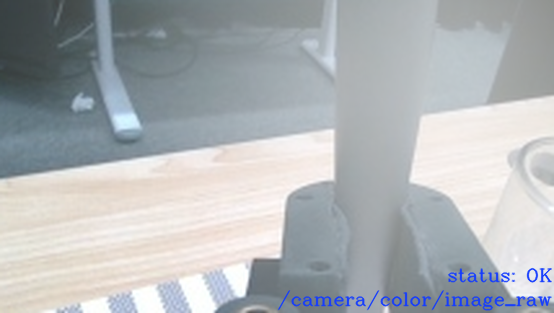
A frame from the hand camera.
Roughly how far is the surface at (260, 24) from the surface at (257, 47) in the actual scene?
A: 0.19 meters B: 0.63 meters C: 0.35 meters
A
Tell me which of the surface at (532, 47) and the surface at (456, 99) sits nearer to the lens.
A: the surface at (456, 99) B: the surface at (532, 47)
B
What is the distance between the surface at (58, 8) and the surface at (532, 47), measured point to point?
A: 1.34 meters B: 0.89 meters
A
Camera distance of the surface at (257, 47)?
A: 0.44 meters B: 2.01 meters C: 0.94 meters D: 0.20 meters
B
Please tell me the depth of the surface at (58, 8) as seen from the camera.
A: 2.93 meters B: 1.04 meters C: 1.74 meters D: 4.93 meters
C
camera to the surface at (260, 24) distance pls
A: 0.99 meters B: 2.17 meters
B
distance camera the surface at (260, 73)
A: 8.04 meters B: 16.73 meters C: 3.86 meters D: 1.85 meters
D
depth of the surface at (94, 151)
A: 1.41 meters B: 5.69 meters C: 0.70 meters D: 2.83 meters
A
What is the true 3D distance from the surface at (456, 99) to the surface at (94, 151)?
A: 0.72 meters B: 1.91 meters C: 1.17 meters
C
